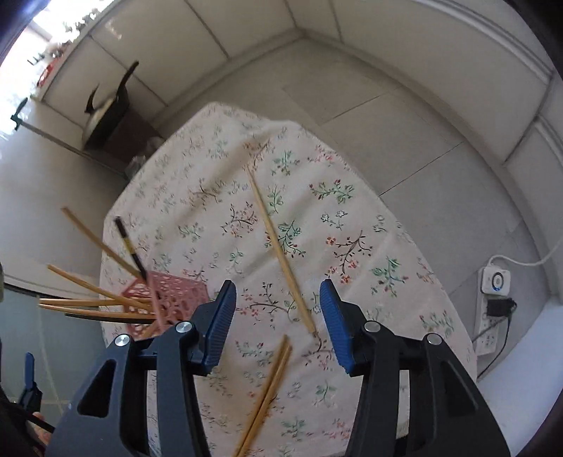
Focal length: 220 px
[request] Tell me: the point at (387, 371) or the pink holder located at (165, 302), which is nearer the camera?
[reply] The point at (387, 371).
[request] What distance separates the pink holder located at (165, 302) from the point at (289, 90)?
[reply] 32.6 in.
[request] Of the point at (104, 236) and the single chopstick located at (278, 246), which lies nearer to the camera?
[reply] The single chopstick located at (278, 246).
[request] Is the point at (314, 340) set back farther from the camera than the point at (405, 70)?
[reply] No.
[request] Under 6 in from the camera, the point at (310, 215)?
[reply] No.
[request] I'd like the distance from the camera to the point at (289, 90).
[reply] 28.1 in.
